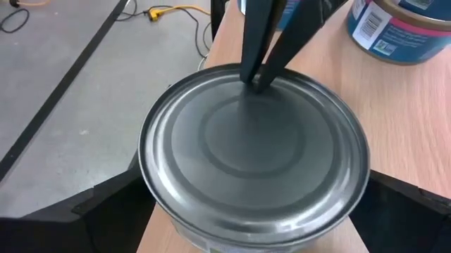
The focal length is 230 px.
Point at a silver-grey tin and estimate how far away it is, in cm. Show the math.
Position in the image: (254, 159)
Edges: (139, 155), (368, 160)
Apparent span = sqrt((368 - 139)**2 + (160 - 155)**2) = 229 px
Real span ~ 8.3 cm
Distance = focal length * real span / apparent span = 230 * 8.3 / 229 = 8.3 cm
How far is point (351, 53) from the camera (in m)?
0.187
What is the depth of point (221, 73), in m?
0.104
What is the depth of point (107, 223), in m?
0.067
